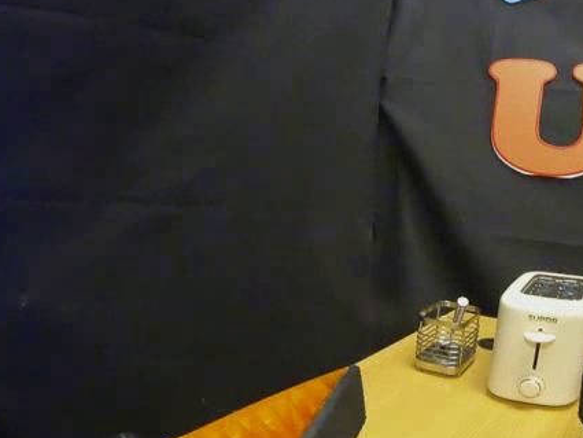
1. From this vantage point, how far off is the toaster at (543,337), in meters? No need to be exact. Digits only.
0.40
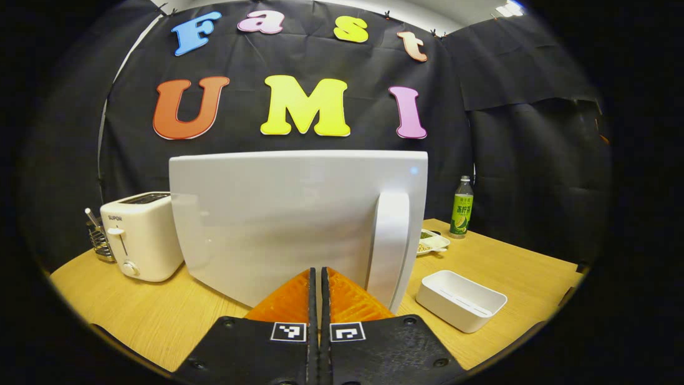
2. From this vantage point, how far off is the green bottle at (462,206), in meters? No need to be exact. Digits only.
0.49
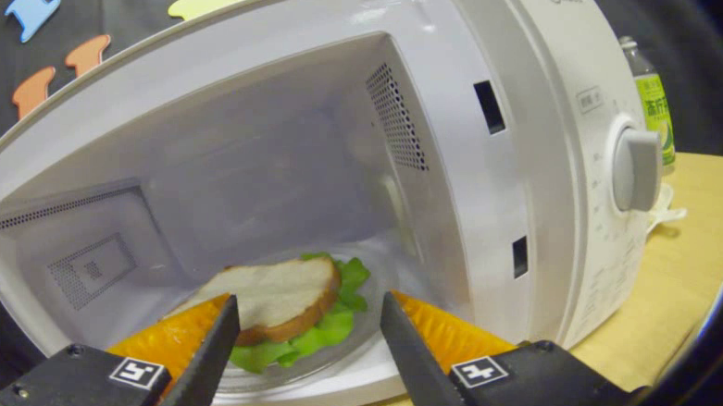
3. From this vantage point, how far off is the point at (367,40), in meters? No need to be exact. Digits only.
0.10
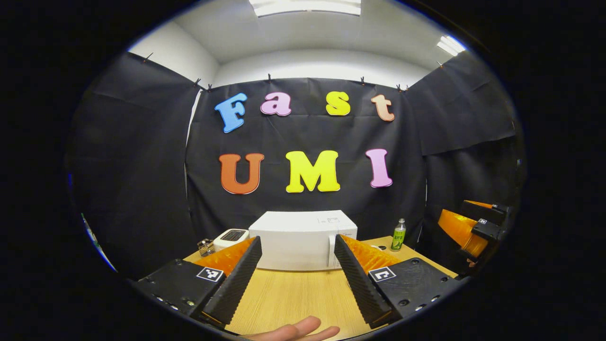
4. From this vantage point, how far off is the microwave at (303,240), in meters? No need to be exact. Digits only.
0.48
